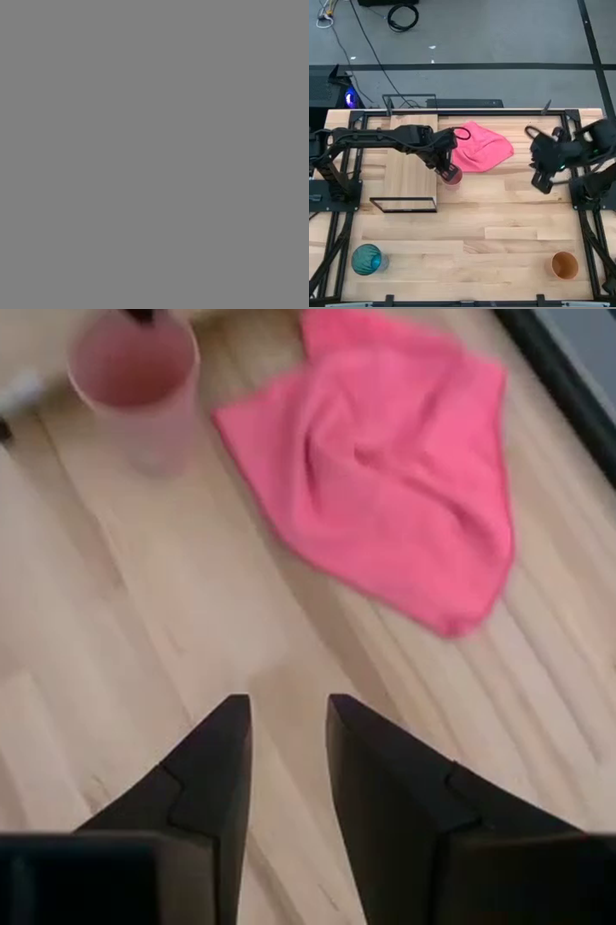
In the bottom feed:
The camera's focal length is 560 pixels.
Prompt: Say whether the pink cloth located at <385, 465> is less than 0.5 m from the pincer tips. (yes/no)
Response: yes

